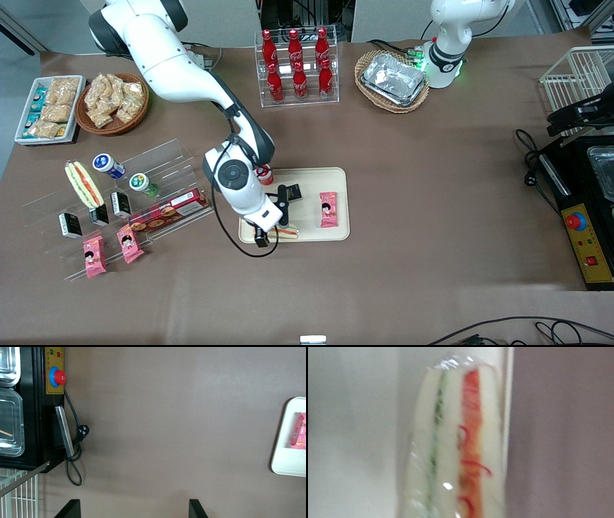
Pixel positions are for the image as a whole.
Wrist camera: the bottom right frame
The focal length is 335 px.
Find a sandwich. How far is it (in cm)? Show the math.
Location: (452, 490)
Opposite edges: (404, 486), (503, 486)
Size in the image = 503 - 404 = 99 px
Actual size ~ 5.3 cm
Distance from the camera = focal length * actual size / size in the image = 335 * 5.3 / 99 = 17.9 cm
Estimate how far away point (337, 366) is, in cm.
22.0
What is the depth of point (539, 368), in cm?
24.3
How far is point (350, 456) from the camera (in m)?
0.23
